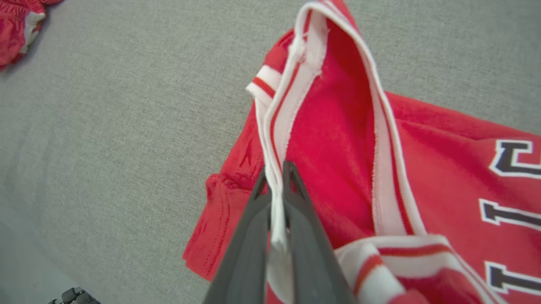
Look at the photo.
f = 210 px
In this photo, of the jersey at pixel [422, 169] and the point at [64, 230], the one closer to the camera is the jersey at pixel [422, 169].
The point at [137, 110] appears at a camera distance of 19.0cm.
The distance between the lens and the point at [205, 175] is 16.5cm.
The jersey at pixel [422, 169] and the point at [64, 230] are 31.1cm apart.
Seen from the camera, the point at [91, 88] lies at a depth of 21.0cm.
